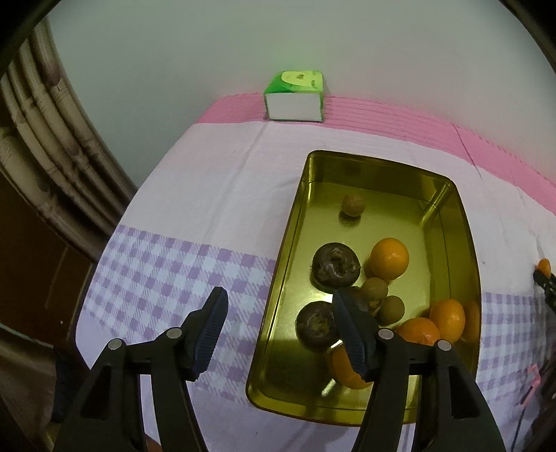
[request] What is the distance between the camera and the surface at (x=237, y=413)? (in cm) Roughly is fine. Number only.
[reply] 13
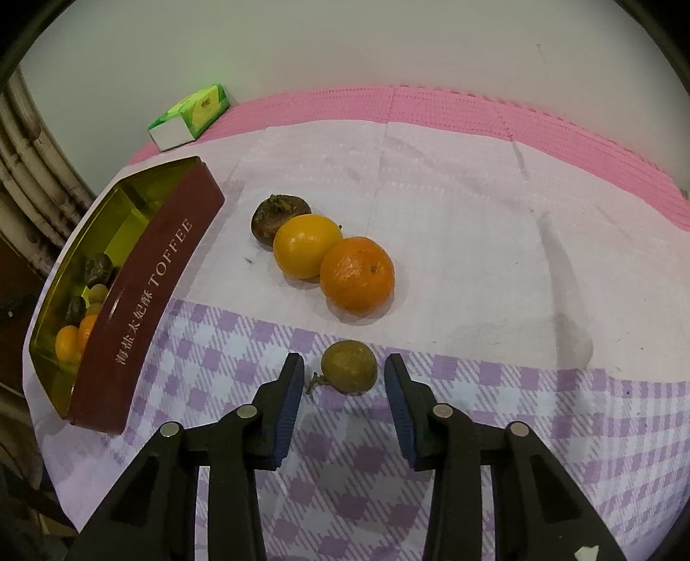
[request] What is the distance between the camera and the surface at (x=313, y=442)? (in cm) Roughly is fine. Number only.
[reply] 11
